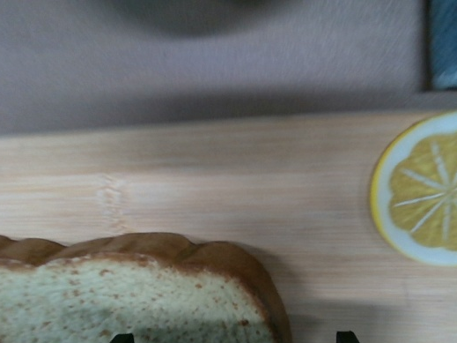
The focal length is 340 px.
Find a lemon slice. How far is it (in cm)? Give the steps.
Position in the image: (455, 185)
Opposite edges: (454, 113), (454, 264)
Span in the image = 264 − 113 = 151 px
True span ≈ 5.8 cm
Depth = focal length × true span ÷ span in the image = 340 × 5.8 ÷ 151 = 13.1 cm
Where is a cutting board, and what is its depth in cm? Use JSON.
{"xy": [276, 185], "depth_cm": 13.5}
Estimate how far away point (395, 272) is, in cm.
14.0
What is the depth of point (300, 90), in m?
0.13
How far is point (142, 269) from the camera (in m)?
0.14
